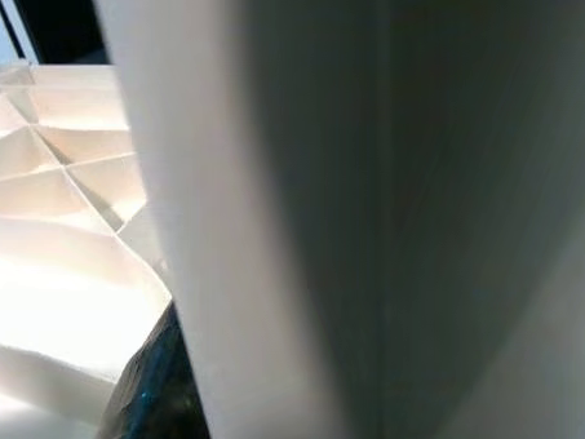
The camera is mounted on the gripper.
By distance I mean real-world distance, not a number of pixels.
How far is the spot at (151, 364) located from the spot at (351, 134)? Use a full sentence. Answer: The 3D distance between the spot at (151, 364) and the spot at (351, 134) comes to 0.039 m.
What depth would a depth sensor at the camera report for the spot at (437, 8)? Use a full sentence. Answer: From the viewpoint of this photo, the spot at (437, 8) is 0.041 m away.
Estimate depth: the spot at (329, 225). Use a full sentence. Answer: The camera depth at the spot at (329, 225) is 0.048 m.
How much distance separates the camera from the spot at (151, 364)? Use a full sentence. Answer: The depth of the spot at (151, 364) is 0.065 m.
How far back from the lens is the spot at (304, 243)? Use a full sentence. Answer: The estimated depth of the spot at (304, 243) from the camera is 0.050 m.
